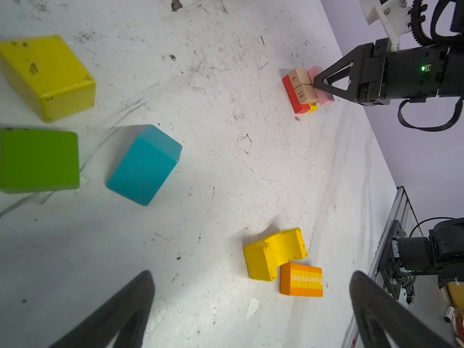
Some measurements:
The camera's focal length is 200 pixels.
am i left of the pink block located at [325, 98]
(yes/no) yes
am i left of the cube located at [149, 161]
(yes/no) no
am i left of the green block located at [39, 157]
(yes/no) no
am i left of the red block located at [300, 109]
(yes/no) yes
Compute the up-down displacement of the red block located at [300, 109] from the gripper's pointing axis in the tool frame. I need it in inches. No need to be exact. up: 1 in
